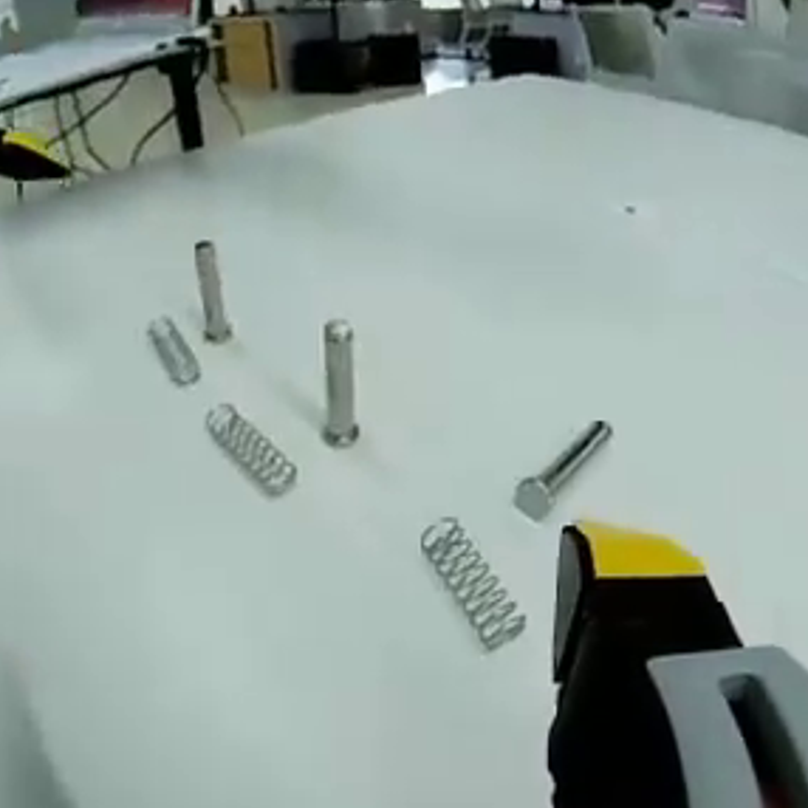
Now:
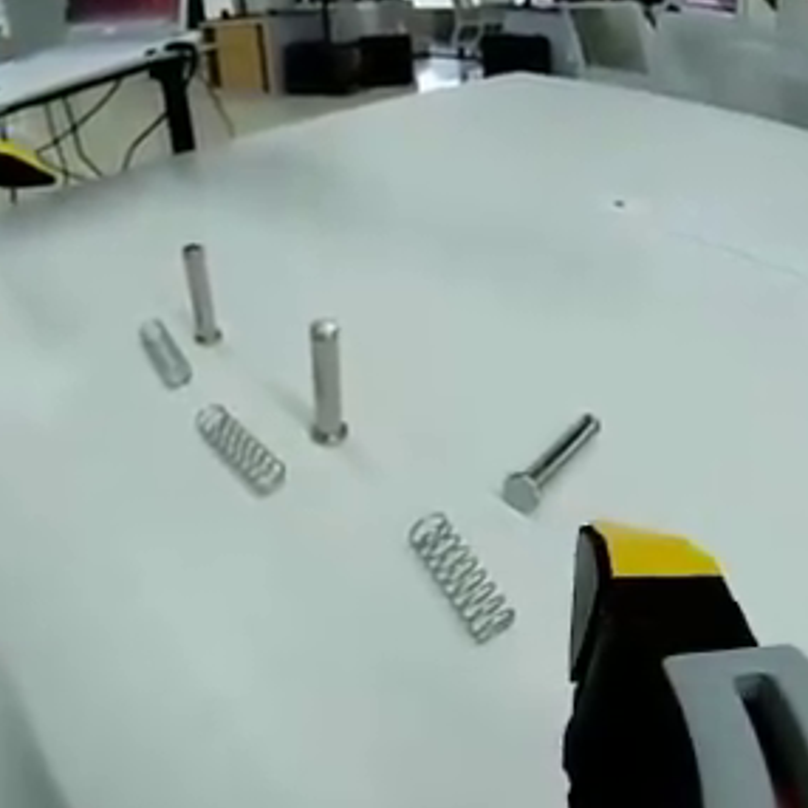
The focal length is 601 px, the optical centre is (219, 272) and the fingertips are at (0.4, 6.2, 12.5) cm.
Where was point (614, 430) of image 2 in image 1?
[625, 436]
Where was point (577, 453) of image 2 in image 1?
[590, 459]
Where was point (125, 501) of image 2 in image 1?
[134, 503]
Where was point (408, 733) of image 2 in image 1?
[416, 741]
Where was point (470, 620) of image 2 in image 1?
[481, 626]
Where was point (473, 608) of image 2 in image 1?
[484, 614]
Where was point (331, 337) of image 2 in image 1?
[345, 339]
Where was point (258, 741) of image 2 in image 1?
[265, 750]
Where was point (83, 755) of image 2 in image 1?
[93, 762]
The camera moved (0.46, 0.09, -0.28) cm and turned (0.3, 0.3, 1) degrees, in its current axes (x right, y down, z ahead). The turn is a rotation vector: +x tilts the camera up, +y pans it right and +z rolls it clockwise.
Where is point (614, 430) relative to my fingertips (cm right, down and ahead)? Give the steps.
Same point in image 1: (625, 436)
Lens distortion: too large to triangulate
Depth by eye ≈ 22.4 cm
Right of the camera ≈ 18.0 cm
Down from the camera ≈ 7.2 cm
Offset = (right, down, depth) - fingertips = (18.0, 7.2, 22.4) - (0.4, 6.2, 12.5) = (17.6, 1.0, 9.9) cm
Would the fingertips close on that exact spot? no
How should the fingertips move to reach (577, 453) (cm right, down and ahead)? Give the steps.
Same point in image 1: (590, 459)
Lens distortion: too large to triangulate
Depth by eye ≈ 21.8 cm
Right of the camera ≈ 15.5 cm
Down from the camera ≈ 7.8 cm
Offset = (right, down, depth) - fingertips = (15.5, 7.8, 21.8) - (0.4, 6.2, 12.5) = (15.1, 1.6, 9.3) cm
Would the fingertips close on that exact spot? no
